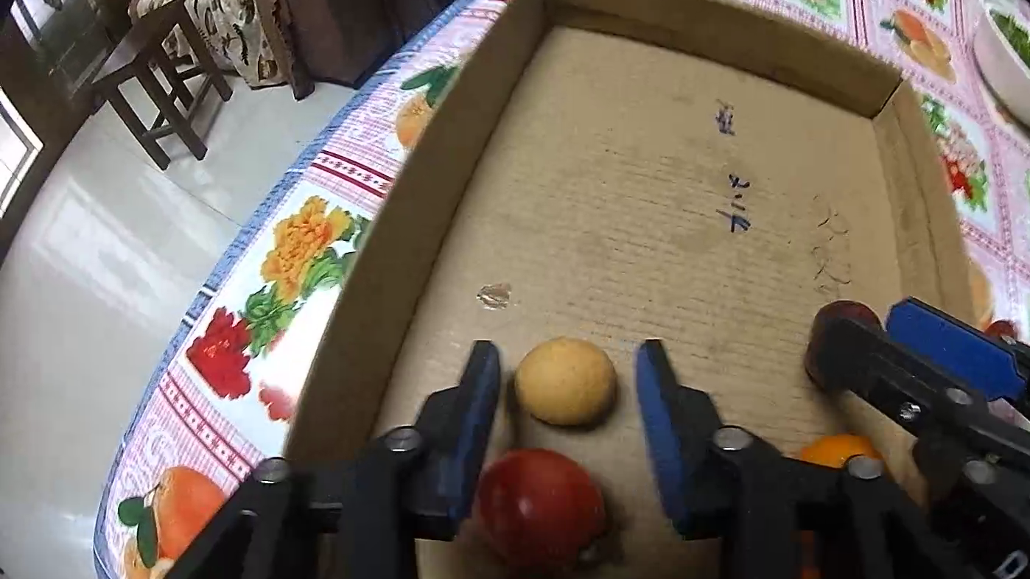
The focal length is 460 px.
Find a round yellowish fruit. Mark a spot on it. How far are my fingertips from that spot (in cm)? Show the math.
Where the fingertips would meet: pixel (565, 353), depth ≈ 13.1 cm
Round yellowish fruit: pixel (564, 381), depth ≈ 11.6 cm
Forward = object depth − fingertip depth = 11.6 − 13.1 = -1.5 cm
Right of the fingertips ≈ 0.0 cm
Down from the fingertips ≈ 0.4 cm
Straight-line distance = √(forward² + right² + down²) = √((-1.5)² + 0.0² + 0.4²) = 1.6 cm
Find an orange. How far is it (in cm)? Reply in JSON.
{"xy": [841, 449], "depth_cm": 10.3}
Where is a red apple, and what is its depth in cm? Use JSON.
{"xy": [542, 512], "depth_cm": 9.2}
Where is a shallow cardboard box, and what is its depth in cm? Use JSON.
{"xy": [664, 195], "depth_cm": 17.2}
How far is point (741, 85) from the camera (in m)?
0.21
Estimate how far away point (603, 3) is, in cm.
20.8
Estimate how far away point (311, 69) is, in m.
1.25
